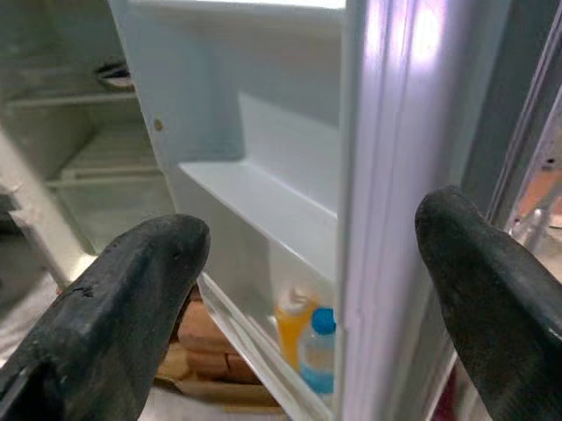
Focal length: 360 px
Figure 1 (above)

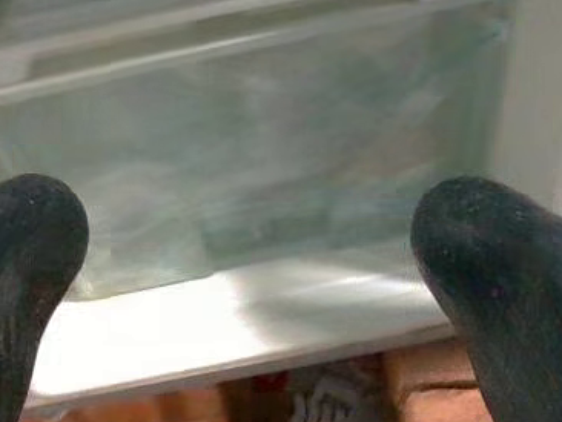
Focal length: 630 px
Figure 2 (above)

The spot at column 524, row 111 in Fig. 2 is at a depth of 0.448 m.
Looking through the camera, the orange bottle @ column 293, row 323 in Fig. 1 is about 0.484 m away.
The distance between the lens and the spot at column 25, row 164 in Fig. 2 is 0.434 m.
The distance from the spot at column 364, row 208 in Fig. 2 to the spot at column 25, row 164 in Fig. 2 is 0.276 m.
